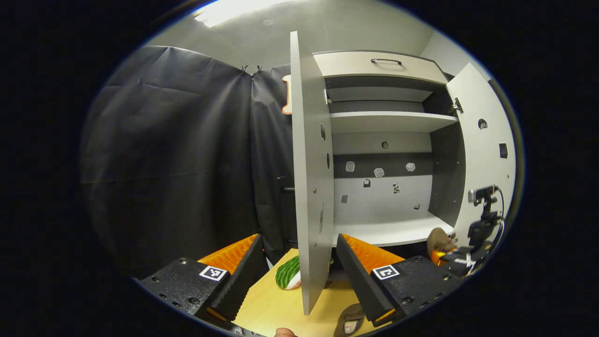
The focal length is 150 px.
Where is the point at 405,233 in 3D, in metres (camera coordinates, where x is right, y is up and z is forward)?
(0.391, -0.260, 0.406)

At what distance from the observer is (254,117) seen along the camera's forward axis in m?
0.812

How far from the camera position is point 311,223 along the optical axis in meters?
0.197

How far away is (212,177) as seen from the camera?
1.898ft

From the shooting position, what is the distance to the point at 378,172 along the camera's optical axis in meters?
0.621

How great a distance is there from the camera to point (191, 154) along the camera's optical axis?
1.586 ft

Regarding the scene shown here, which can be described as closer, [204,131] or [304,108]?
[304,108]

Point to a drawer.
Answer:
(378,65)

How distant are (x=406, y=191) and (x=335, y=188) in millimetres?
363

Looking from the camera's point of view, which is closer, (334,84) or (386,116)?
(386,116)

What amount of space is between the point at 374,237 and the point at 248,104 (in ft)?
3.322

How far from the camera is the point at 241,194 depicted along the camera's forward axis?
0.743m

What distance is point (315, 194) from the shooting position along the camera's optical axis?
0.719 ft

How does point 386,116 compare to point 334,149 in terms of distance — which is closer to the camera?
point 386,116

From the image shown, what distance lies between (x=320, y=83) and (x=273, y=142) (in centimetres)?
53.0

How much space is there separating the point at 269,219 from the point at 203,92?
0.862 m

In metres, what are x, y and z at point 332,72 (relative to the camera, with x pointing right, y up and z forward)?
(0.111, 0.370, 0.385)

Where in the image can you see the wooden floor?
(275, 306)

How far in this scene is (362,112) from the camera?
14.91 inches
